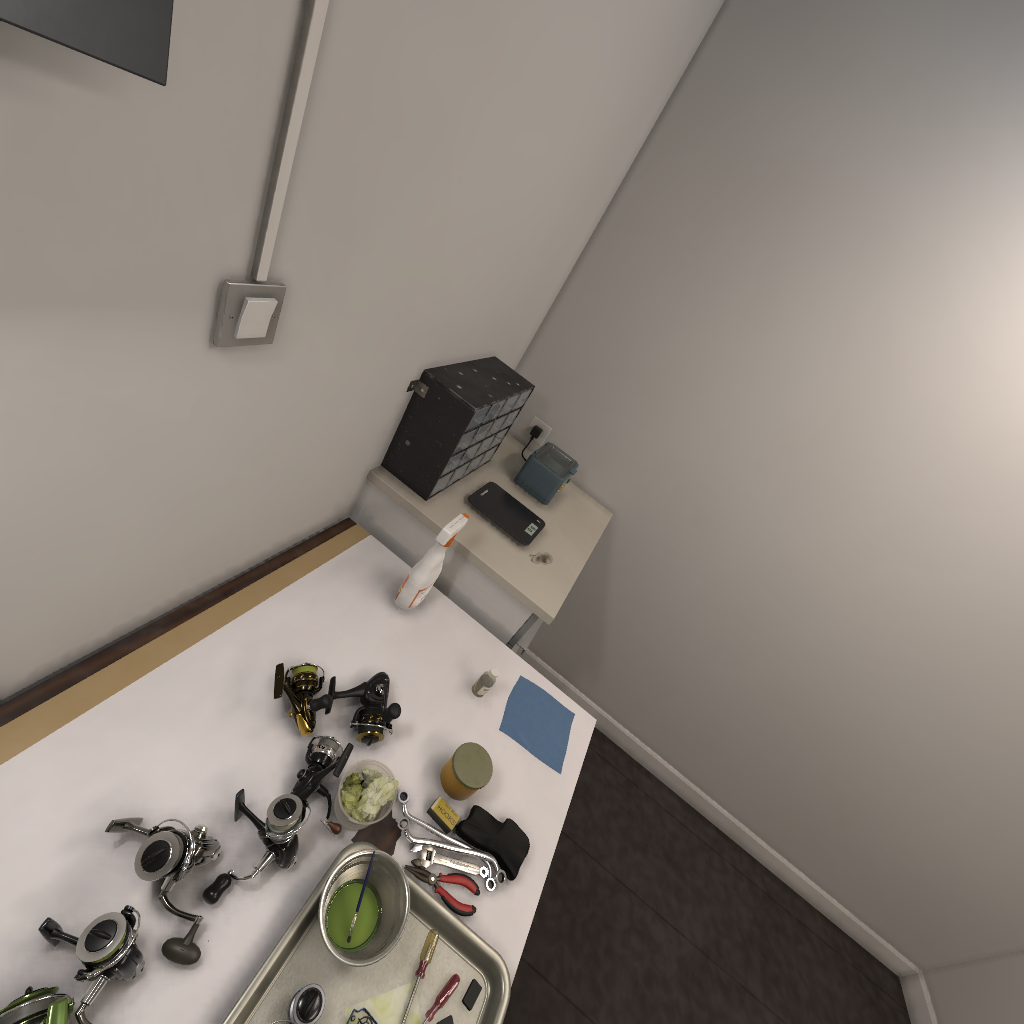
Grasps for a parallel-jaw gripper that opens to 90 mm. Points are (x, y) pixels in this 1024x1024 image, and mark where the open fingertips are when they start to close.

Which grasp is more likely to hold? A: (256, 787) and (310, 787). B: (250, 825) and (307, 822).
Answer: B

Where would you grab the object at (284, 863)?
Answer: [[255, 818], [303, 829]]

